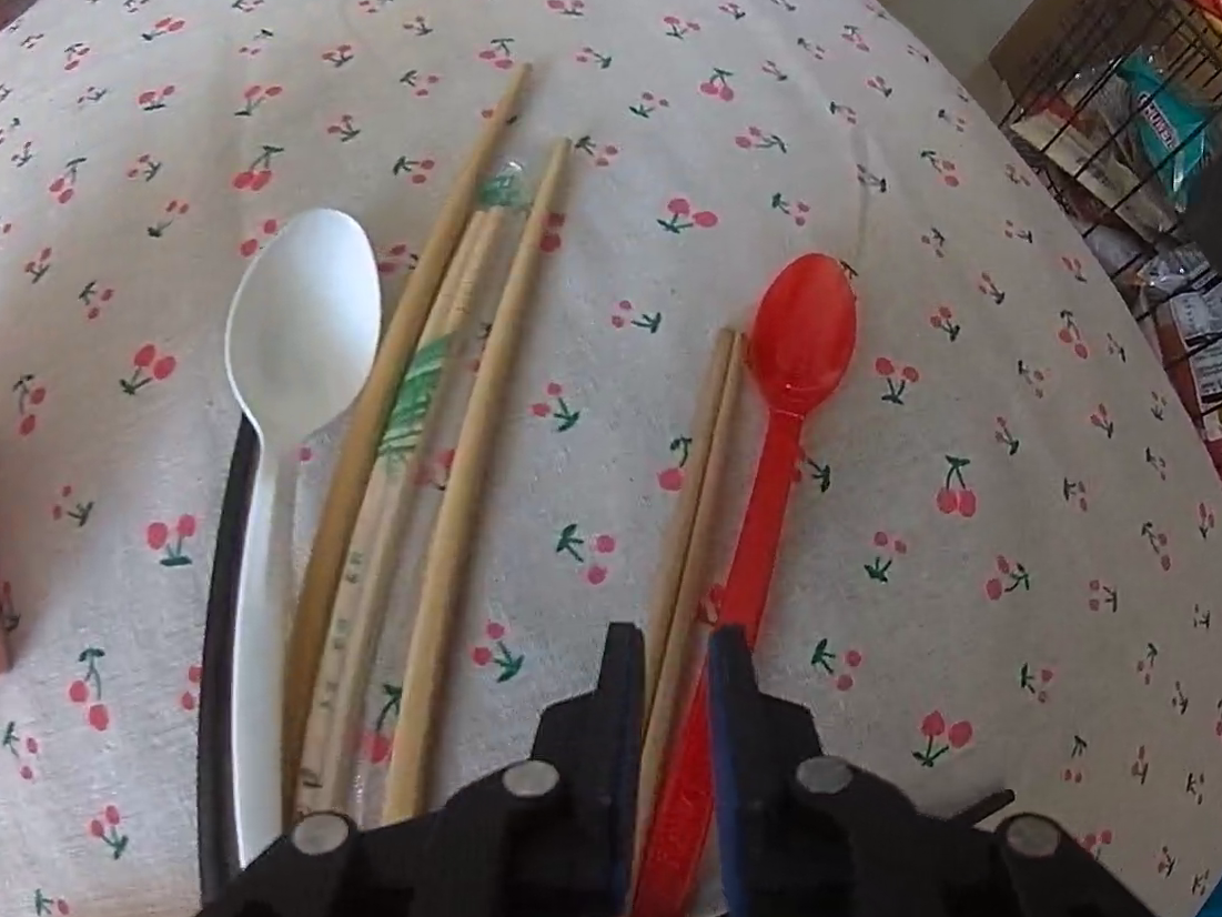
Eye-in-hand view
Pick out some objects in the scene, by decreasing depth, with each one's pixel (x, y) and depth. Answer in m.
1. white plastic spoon: [303, 332], 0.136 m
2. wooden chopstick: [456, 524], 0.135 m
3. wooden chopstick: [360, 610], 0.124 m

